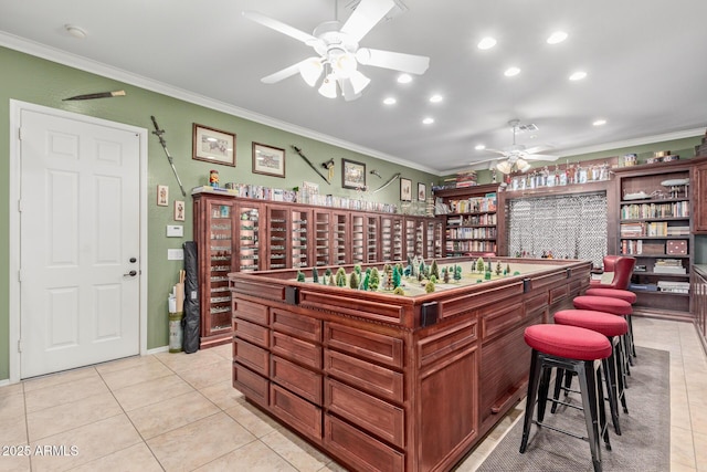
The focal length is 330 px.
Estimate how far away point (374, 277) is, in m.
2.11
